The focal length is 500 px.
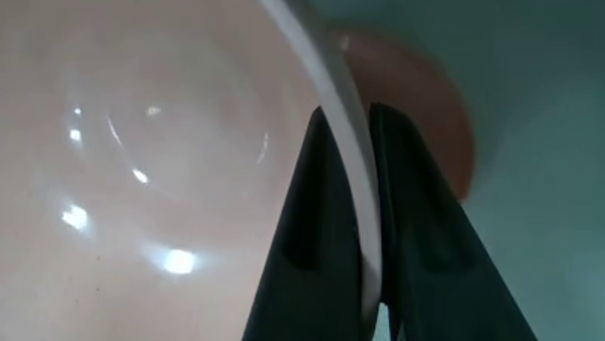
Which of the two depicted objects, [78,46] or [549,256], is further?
[549,256]

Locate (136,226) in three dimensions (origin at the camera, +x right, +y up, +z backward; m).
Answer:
(-0.061, -0.020, -0.187)

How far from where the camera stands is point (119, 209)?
187mm

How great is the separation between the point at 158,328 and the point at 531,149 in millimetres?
205

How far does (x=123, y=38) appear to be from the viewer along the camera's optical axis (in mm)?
163

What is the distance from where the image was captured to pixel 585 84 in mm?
281

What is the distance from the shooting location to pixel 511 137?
0.890 ft

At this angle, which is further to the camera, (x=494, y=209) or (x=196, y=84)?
(x=494, y=209)

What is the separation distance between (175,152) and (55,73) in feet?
0.16

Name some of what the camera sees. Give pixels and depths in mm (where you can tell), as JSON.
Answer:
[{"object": "red dish", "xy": [424, 108]}, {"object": "pink bowl", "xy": [67, 148], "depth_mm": 182}]

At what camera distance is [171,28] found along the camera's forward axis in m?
0.15

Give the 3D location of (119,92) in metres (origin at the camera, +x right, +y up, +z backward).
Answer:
(-0.063, 0.027, -0.173)

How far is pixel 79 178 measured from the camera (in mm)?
185

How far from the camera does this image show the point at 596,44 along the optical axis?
0.966 ft

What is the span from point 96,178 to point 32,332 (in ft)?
0.18

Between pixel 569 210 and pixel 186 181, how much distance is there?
0.613 ft

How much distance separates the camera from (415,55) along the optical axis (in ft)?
1.01
